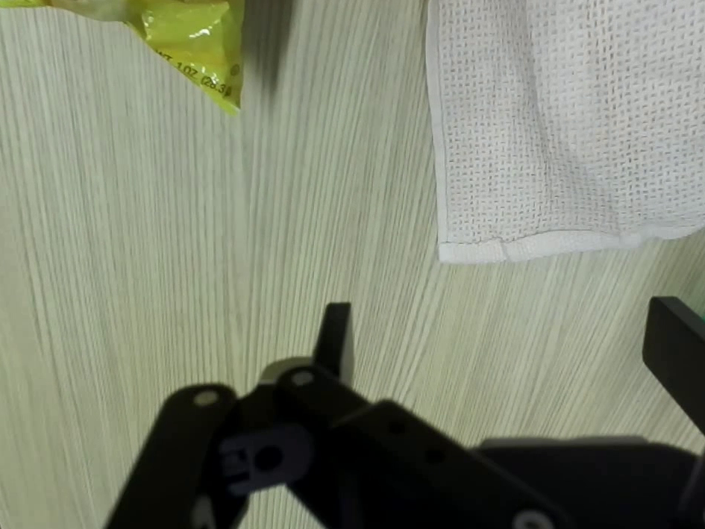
The camera sees the point at (105,29) at a depth of 0.345 meters.
Between the point at (483,187) and the point at (185,366), the one more in the foreground is the point at (483,187).
In the comparison between the point at (107,343) and the point at (135,89), the closer to the camera is the point at (135,89).
In this image, the depth of the point at (303,343) is roughly 0.435 meters.
The point at (483,163) has a depth from the camera of 0.337 meters.
